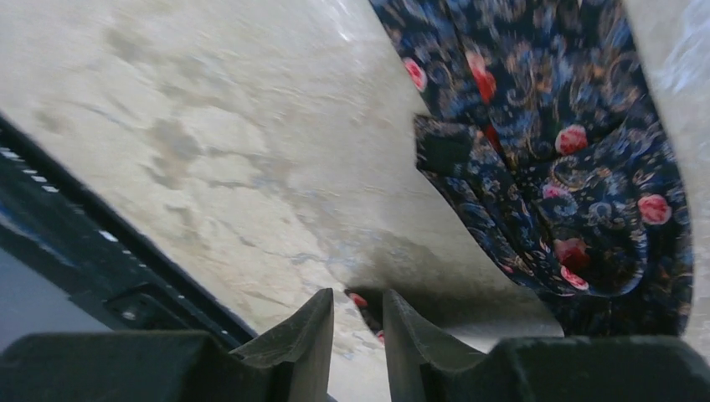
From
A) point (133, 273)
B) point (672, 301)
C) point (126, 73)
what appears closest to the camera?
point (672, 301)

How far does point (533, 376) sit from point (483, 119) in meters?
0.112

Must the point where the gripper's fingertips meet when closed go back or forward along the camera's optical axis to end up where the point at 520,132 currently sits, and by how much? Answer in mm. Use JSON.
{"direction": "back", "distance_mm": 19}

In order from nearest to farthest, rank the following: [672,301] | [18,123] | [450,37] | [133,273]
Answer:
[450,37], [672,301], [18,123], [133,273]

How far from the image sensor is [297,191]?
0.594 feet

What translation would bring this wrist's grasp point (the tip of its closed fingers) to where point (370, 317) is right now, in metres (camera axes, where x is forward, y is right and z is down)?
(0.084, 0.008, 0.035)

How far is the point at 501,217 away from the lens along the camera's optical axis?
0.438 feet

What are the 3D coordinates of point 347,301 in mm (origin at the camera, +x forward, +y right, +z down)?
(233, -9, 61)

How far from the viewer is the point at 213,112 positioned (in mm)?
162

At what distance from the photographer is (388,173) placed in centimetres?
16.1

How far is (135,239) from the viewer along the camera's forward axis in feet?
0.802

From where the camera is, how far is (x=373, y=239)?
191 mm

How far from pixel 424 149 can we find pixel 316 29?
59 mm

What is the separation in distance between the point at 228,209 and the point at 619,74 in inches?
7.27

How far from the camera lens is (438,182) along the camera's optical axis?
0.481 ft

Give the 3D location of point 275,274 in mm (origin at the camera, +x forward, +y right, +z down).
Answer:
(232, -55, 44)

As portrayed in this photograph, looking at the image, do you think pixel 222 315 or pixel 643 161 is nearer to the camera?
pixel 643 161

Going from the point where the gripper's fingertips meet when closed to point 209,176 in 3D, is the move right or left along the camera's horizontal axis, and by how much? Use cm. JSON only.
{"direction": "left", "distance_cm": 7.7}

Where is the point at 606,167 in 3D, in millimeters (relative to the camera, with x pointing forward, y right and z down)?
(127, 86, -13)

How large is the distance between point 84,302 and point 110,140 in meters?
0.200

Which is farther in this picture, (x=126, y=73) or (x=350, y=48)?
(x=126, y=73)

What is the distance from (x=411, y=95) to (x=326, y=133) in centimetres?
4.0

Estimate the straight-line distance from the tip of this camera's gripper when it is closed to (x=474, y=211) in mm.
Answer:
57

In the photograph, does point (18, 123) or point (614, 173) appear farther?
point (18, 123)

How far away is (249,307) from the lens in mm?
268

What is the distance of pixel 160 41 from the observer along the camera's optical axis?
0.145 metres

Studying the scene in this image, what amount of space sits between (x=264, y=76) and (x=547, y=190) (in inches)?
4.65
